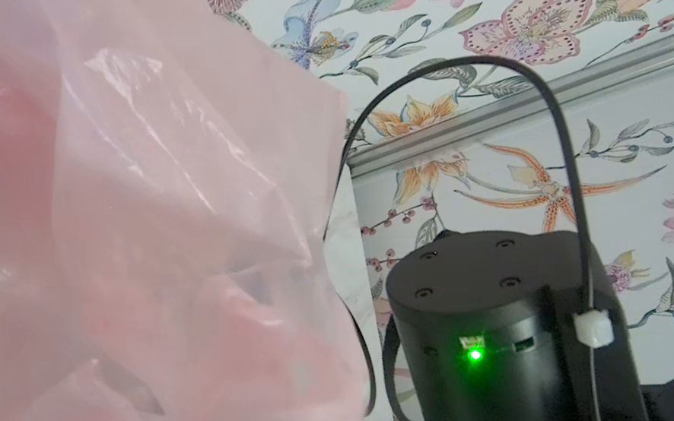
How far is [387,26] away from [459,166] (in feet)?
0.98

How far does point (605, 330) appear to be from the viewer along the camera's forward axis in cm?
18.4

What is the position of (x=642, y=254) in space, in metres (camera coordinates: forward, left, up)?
(0.797, -0.389, -0.057)

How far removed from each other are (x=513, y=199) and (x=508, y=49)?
21.3 cm

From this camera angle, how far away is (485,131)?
0.91 meters

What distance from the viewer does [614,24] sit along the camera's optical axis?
0.79 meters

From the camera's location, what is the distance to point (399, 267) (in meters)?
0.22

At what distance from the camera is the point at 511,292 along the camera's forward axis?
18.8cm

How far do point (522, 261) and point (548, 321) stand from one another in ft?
0.08

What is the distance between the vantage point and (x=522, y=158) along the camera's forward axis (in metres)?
0.89

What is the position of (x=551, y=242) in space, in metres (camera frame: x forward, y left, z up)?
(0.212, -0.075, -0.011)

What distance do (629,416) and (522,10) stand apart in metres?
0.63

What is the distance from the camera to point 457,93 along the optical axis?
2.826ft

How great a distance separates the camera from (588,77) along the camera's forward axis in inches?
33.78

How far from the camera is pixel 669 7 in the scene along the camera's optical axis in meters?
0.78

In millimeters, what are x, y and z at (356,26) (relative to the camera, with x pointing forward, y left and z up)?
(688, -16, 221)
